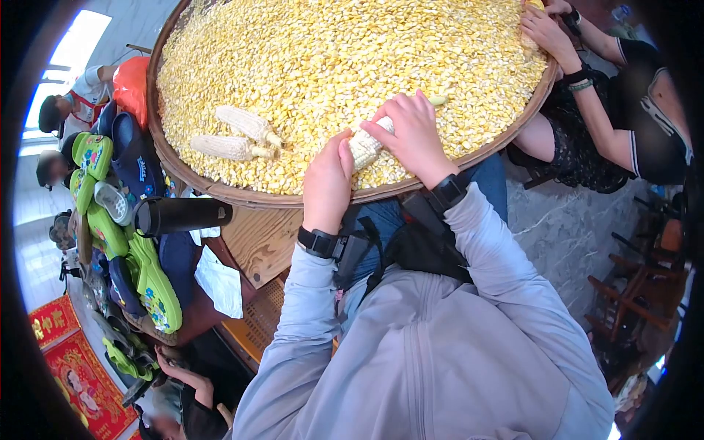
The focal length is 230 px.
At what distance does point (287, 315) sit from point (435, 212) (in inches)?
10.86

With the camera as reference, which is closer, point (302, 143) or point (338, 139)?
point (338, 139)

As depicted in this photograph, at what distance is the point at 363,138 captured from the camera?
31.6cm

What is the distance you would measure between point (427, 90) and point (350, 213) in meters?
0.278

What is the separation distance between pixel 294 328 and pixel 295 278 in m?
0.079

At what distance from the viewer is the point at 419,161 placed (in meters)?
0.282

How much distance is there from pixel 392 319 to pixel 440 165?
22.3 cm

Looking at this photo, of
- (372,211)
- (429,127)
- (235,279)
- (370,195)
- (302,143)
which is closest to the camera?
(429,127)

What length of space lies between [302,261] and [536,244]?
1239mm

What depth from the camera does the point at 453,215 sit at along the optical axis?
283 millimetres

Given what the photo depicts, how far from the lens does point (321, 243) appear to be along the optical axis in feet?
0.990

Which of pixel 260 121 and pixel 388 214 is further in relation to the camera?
pixel 388 214

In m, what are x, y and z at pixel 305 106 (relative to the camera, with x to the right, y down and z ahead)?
(-0.094, -0.200, 0.367)

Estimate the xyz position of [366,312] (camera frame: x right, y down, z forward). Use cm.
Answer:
(1.3, 13.5, 29.5)

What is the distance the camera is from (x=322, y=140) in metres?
0.368

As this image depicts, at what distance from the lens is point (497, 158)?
0.483 metres

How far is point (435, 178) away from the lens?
0.924 ft

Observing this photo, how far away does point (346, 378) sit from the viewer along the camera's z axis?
189 mm

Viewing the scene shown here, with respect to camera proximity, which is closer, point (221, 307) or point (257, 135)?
point (257, 135)

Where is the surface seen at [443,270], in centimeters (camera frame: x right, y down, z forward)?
(15.2, 9.5, 36.9)

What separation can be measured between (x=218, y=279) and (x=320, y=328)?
375 mm

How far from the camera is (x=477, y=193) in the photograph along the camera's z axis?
0.270 metres

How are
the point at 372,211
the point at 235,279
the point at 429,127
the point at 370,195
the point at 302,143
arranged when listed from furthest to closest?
the point at 235,279 → the point at 372,211 → the point at 302,143 → the point at 370,195 → the point at 429,127
